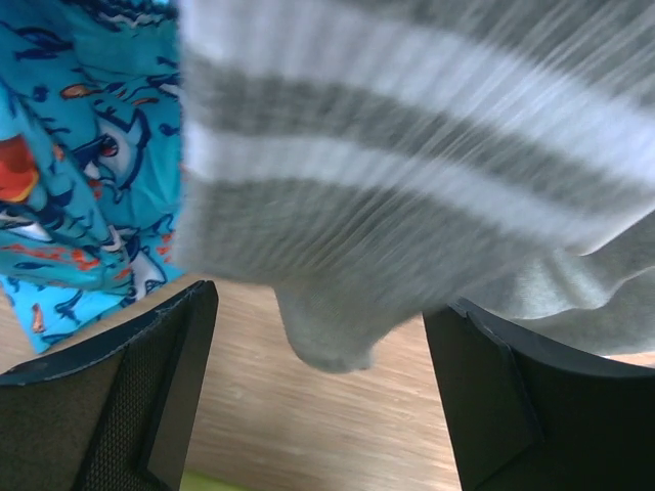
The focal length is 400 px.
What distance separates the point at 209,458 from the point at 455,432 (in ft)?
0.783

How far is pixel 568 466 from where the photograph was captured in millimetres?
67

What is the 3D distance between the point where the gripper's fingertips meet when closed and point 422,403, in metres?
0.244

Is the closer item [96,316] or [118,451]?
[118,451]

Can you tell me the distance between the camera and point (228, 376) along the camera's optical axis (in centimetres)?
31.9

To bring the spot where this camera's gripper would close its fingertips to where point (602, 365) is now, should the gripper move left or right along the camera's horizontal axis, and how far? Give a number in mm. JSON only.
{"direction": "right", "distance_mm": 54}

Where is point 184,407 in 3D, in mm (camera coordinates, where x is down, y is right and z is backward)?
(47, -42, -116)

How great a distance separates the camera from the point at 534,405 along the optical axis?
0.073m

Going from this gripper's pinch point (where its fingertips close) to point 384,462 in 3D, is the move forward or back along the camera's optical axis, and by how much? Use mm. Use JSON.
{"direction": "forward", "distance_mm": 169}

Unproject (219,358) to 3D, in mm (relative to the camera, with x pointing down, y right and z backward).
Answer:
(89, -88, -323)

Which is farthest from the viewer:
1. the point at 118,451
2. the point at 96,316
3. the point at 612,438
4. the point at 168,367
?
the point at 96,316

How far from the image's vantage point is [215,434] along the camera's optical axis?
0.299 m

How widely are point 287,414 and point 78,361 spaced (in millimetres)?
262

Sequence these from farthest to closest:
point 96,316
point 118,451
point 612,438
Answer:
1. point 96,316
2. point 118,451
3. point 612,438

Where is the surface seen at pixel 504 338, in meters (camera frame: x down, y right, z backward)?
(0.021, 0.041, -0.093)

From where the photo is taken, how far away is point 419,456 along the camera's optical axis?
0.327m

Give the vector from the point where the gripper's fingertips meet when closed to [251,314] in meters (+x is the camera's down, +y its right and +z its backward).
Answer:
(0.039, -0.063, -0.195)

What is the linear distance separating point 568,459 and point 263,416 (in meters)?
0.279

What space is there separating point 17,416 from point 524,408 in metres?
0.083

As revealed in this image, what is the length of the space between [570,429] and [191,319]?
0.330 ft

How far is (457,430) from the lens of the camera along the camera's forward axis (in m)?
0.113

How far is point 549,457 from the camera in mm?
70

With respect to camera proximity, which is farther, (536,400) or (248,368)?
(248,368)

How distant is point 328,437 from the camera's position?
1.041 feet

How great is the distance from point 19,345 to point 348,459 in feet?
0.861

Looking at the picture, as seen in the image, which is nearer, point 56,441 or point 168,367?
point 56,441

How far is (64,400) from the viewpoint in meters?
0.063
